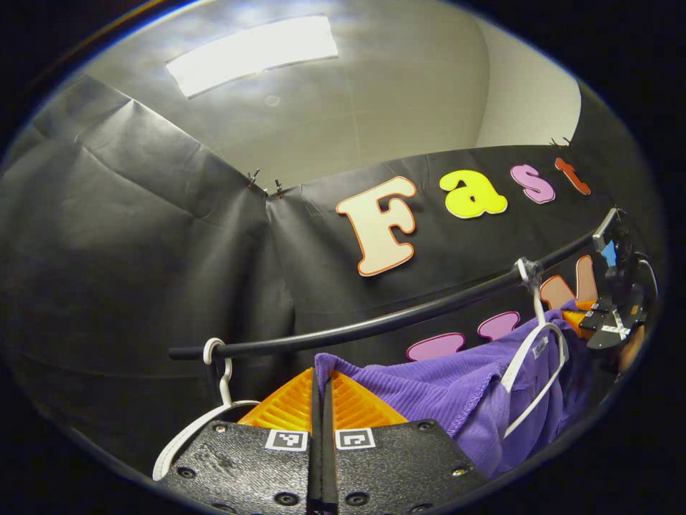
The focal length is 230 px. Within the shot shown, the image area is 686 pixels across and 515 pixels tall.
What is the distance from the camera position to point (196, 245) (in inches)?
15.13

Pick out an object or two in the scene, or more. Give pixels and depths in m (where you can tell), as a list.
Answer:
- white hanger (517, 364)
- purple ribbed garment (436, 387)
- black rail (364, 329): 0.185 m

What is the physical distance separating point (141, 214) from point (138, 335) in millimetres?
231

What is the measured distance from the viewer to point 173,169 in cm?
37.7

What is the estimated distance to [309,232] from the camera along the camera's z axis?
2.414ft

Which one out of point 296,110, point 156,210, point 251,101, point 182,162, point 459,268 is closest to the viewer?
point 156,210

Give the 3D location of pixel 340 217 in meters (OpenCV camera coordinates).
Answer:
(-0.007, -0.147, 0.736)

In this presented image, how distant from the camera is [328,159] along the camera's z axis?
1.803 m

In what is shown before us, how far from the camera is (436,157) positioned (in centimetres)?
78.2

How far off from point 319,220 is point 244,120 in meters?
1.284

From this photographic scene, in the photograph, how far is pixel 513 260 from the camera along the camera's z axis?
0.508 m

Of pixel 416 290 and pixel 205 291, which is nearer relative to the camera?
pixel 205 291

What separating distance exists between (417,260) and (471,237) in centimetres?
18.3

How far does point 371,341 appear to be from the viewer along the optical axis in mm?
518

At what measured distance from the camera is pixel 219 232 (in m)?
0.471

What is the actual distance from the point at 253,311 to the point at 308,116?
1602mm

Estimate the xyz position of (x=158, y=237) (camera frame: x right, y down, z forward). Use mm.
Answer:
(-314, -40, 297)

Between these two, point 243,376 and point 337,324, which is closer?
point 243,376
